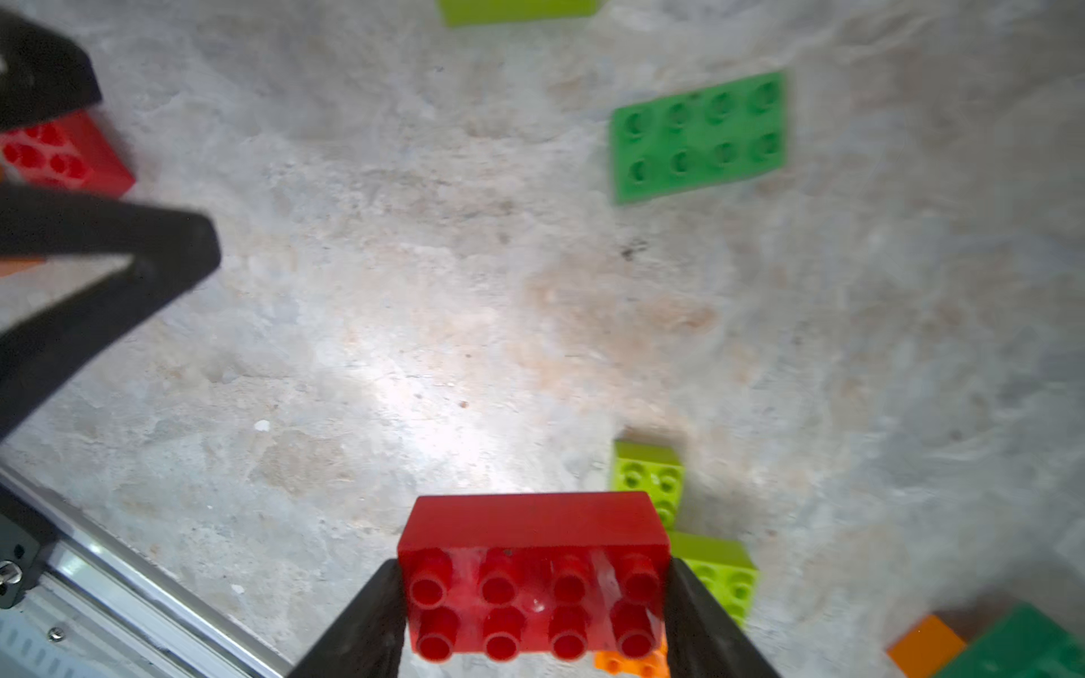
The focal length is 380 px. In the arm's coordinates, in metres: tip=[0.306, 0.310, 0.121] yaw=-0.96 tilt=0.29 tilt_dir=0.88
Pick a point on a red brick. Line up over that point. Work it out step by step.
Red brick: at (532, 528)
Going straight down, the gripper lands at: (529, 574)
Gap right in the picture ≈ 0.000 m
Gap up in the picture ≈ 0.014 m
Picture right, in the arm's axes = (cos(yaw), sin(yaw)) = (cos(-0.96), sin(-0.96)) = (0.574, -0.819)
Picture up, in the arm's axes = (-sin(yaw), cos(yaw)) = (0.819, 0.574)
Move = gap right · picture right + gap up · picture up = 0.000 · (0.574, -0.819) + 0.014 · (0.819, 0.574) = (0.011, 0.008) m
Goal = tip + move = (0.306, 0.310) + (0.011, 0.008) = (0.317, 0.318) m
Length of the move = √(0.011² + 0.008²) = 0.014 m
Lined up before moving (within 0.02 m)? 0.014 < 0.02, so yes
